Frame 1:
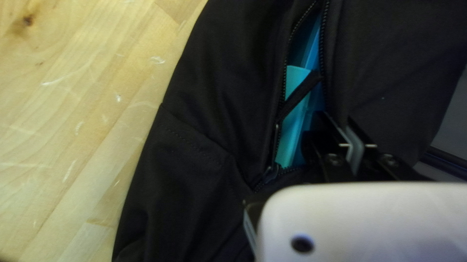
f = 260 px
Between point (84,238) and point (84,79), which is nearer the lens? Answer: Point (84,79).
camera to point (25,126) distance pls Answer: 17.6 centimeters.
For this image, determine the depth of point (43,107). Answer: 17.7 centimeters.
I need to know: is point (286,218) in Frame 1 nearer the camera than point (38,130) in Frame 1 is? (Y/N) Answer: Y.
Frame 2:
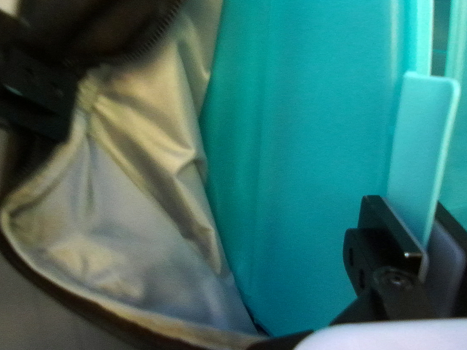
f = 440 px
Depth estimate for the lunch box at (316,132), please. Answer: 18.0 centimeters.
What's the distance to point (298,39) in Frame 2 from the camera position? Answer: 18.1 centimeters.
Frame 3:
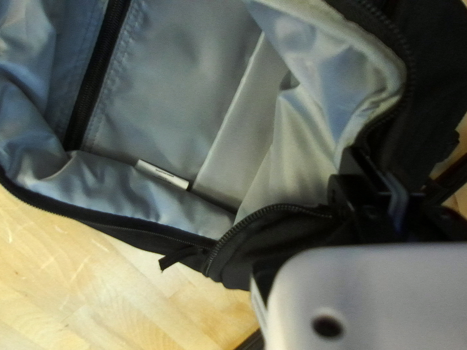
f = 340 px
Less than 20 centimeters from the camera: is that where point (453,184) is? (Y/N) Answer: N.
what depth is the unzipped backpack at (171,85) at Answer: 27.3 centimeters.
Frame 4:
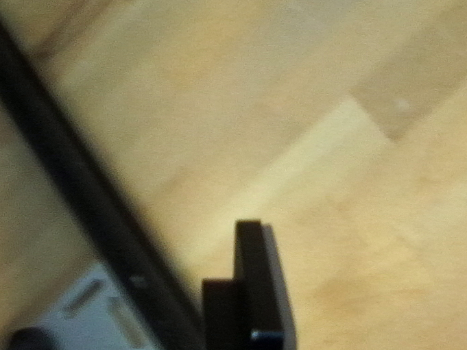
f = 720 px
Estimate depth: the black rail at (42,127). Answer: 36.1 centimeters.
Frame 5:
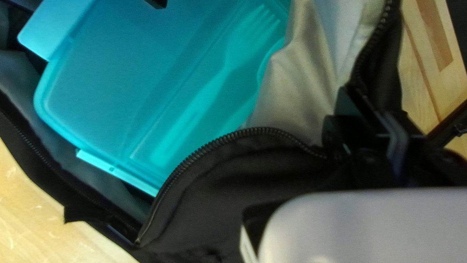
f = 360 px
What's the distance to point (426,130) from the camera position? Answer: 53.9 centimeters.
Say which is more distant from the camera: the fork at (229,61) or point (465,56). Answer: Point (465,56).
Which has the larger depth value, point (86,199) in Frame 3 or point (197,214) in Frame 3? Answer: Point (197,214) in Frame 3.
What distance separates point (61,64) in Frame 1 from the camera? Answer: 17.4 centimeters.
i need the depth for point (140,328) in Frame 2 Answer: 15.9 centimeters.
